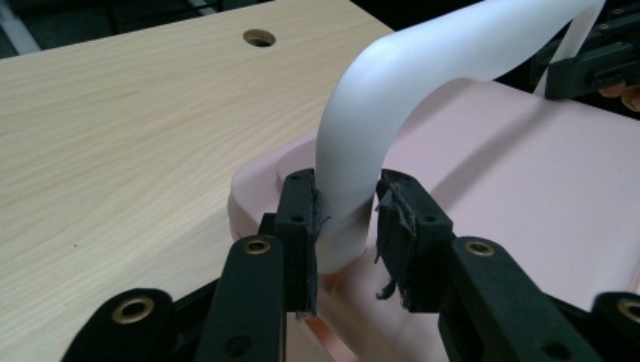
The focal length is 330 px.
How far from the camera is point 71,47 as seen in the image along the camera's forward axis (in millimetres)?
402

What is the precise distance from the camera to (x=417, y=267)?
7.5cm

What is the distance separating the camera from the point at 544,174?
0.158 metres

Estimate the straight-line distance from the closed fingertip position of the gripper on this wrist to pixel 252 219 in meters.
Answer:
0.039

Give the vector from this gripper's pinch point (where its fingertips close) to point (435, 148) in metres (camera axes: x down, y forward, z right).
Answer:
(-0.023, 0.051, 0.048)

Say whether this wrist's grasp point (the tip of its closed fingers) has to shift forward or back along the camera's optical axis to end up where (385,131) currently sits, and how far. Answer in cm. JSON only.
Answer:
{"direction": "back", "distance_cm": 2.8}

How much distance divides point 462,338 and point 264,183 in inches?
3.90

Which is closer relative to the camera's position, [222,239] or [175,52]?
[222,239]

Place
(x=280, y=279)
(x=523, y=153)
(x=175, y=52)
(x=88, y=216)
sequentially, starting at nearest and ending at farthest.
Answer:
(x=280, y=279), (x=523, y=153), (x=88, y=216), (x=175, y=52)

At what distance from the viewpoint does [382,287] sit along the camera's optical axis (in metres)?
0.091

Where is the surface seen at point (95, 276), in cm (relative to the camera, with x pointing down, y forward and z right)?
(7.6, 25.5, -17.5)

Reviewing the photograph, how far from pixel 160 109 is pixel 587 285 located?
15.57 inches

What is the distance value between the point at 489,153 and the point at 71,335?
0.974ft

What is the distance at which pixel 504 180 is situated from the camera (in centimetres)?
14.9

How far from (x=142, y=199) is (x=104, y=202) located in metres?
0.031

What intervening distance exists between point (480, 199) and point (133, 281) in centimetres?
25.9

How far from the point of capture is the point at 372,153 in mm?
86

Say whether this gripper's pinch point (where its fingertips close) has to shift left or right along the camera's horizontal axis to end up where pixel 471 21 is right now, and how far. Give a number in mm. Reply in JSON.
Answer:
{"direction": "right", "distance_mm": 29}

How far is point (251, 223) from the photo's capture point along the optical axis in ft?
0.428

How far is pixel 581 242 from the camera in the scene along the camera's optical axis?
118 mm

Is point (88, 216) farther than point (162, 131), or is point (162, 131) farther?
point (162, 131)

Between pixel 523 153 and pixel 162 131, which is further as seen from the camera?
pixel 162 131

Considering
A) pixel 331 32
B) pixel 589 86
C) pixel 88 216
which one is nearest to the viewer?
pixel 589 86

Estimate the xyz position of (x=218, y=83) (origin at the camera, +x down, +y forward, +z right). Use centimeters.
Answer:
(-12.4, 41.8, -12.9)

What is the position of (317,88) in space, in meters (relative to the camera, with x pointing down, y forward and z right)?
(-0.129, 0.457, -0.001)

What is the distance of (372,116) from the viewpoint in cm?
8.1

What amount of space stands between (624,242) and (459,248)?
0.326ft
